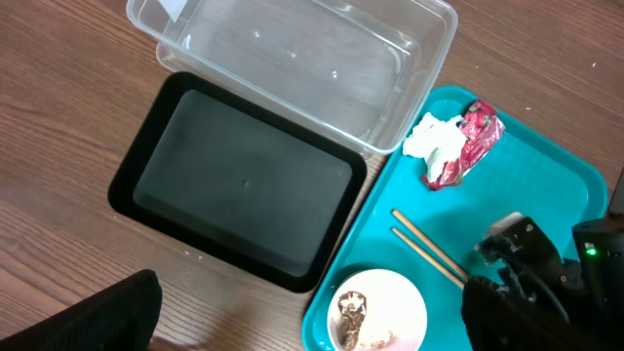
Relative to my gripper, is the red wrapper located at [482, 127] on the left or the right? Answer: Right
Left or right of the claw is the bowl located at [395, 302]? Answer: Right
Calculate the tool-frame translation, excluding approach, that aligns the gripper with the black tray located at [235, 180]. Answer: Left 101 mm; down 114 mm
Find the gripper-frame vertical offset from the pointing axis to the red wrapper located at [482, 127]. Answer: Down 54 mm
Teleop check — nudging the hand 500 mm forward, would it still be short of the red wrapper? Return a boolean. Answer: False
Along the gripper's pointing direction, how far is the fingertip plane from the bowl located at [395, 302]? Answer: 218 mm
